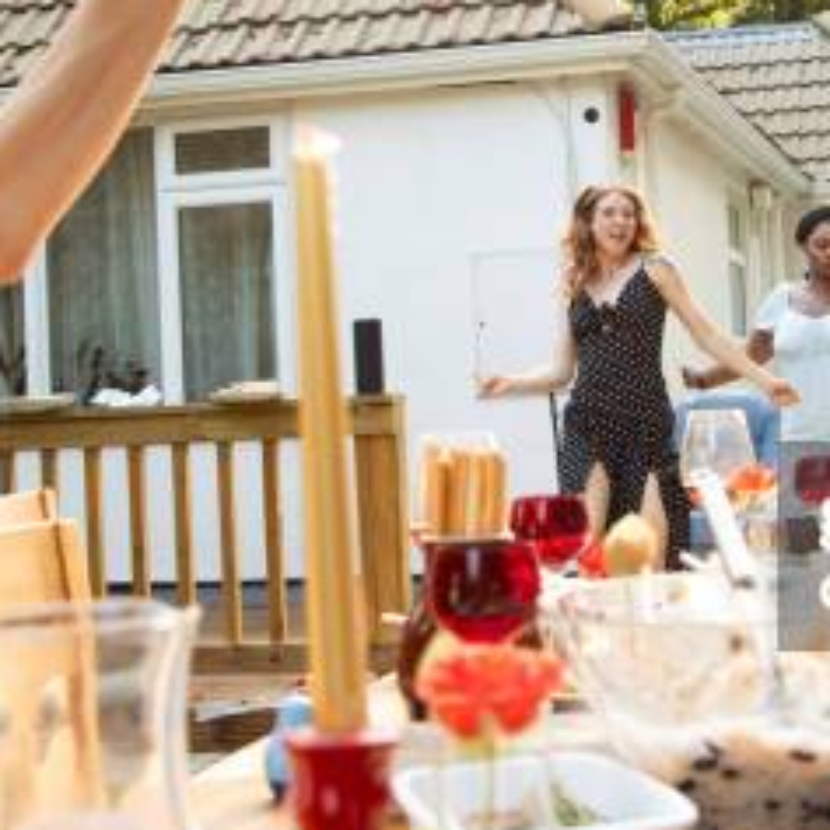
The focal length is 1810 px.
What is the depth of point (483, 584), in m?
1.623
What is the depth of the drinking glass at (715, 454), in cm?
322.5
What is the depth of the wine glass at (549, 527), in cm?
224.8
